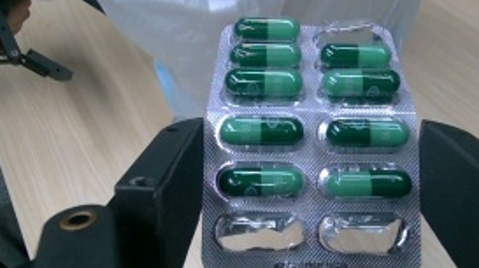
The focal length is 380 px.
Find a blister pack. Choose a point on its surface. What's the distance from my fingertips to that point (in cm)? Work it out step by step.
Where the fingertips would meet: at (303, 139), depth ≈ 11.2 cm
Blister pack: at (311, 218), depth ≈ 8.3 cm
Ahead = object depth - fingertip depth = 8.3 - 11.2 = -2.9 cm
Right of the fingertips ≈ -0.1 cm
Down from the fingertips ≈ 1.5 cm
Straight-line distance = √(ahead² + right² + down²) = √((-2.9)² + (-0.1)² + 1.5²) = 3.3 cm
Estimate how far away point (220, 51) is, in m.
0.101
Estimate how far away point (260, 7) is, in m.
0.167
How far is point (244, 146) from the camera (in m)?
0.085
